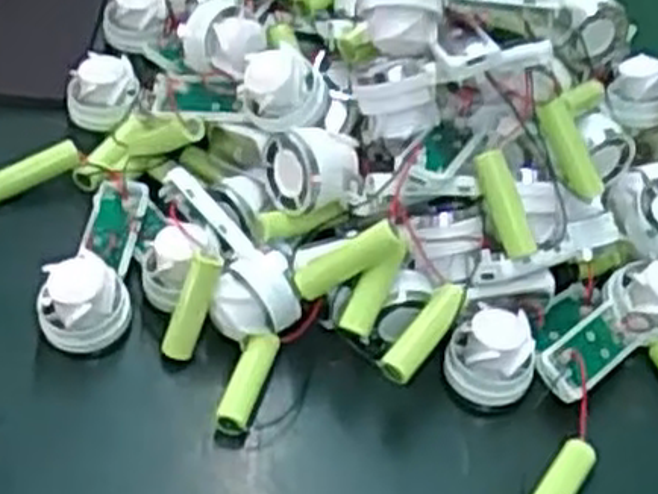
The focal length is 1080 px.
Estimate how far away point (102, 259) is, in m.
0.50
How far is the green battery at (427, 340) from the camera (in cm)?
47.1
